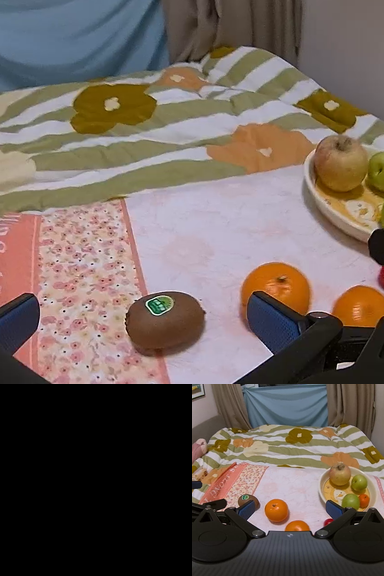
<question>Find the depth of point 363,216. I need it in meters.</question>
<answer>approx. 0.381 meters</answer>
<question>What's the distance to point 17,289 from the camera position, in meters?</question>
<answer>approx. 0.301 meters</answer>
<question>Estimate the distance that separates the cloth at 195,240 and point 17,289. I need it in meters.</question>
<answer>approx. 0.196 meters</answer>
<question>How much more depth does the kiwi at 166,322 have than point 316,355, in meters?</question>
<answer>approx. 0.169 meters</answer>
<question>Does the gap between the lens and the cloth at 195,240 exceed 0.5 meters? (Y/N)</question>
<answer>N</answer>
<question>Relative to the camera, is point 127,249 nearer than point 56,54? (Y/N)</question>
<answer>Y</answer>
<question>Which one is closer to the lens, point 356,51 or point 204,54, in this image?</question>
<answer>point 356,51</answer>
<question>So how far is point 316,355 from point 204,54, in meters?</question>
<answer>approx. 1.399 meters</answer>
